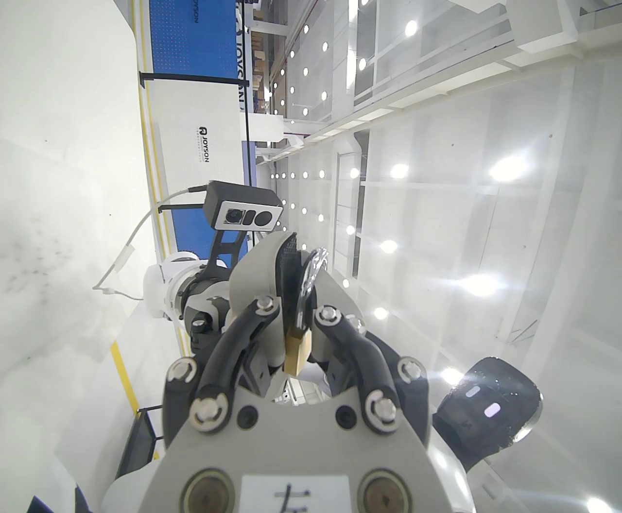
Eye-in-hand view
<question>Which of the spot at pixel column 487, row 295 and the spot at pixel column 391, row 119 is at the greater distance from the camera?</question>
<answer>The spot at pixel column 391, row 119</answer>
<question>Estimate depth: the spot at pixel column 473, row 96. Give it in centimeters.</question>
<answer>Roughly 269 centimeters</answer>
<question>The spot at pixel column 378, row 374 from the spot at pixel column 391, row 119, distance in centimeters?</question>
<answer>Roughly 474 centimeters</answer>
<question>whats closer to the camera the spot at pixel column 501, row 285 or the spot at pixel column 278, row 411</question>
<answer>The spot at pixel column 278, row 411</answer>
